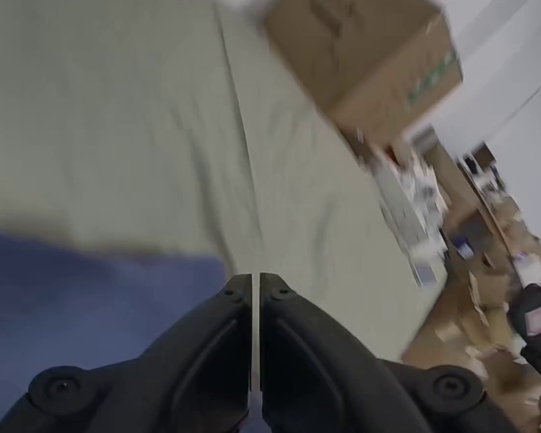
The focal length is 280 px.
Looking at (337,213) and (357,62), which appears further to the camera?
(357,62)

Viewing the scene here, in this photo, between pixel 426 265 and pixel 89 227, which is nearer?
pixel 89 227

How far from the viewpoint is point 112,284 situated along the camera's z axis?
0.631 feet

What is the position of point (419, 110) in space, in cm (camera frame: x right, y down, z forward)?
(59.9, -38.9, 93.9)

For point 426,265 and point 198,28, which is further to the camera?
point 426,265

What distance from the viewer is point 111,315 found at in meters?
0.182

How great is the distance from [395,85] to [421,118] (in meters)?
0.350

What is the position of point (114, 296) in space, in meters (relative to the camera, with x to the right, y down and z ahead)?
(-0.118, 0.067, 0.190)

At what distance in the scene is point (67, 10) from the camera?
0.248 metres

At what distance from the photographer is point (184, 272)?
24.4 cm

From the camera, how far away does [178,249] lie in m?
0.259

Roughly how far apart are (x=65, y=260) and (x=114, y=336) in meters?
0.067

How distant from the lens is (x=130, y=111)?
0.281 metres

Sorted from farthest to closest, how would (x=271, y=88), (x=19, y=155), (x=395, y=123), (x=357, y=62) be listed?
1. (x=395, y=123)
2. (x=357, y=62)
3. (x=271, y=88)
4. (x=19, y=155)

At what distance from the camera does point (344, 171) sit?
714 mm

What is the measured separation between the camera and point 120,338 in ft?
0.586

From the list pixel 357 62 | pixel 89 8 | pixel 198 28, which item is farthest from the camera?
pixel 357 62

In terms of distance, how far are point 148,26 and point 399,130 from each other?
0.991 m

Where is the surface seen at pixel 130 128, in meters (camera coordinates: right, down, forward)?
(-0.157, -0.093, 0.273)

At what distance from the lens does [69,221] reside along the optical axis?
18.9 centimetres

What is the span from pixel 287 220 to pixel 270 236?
0.183 feet

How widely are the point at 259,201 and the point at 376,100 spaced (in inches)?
24.77

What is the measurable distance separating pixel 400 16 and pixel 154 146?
2.650ft
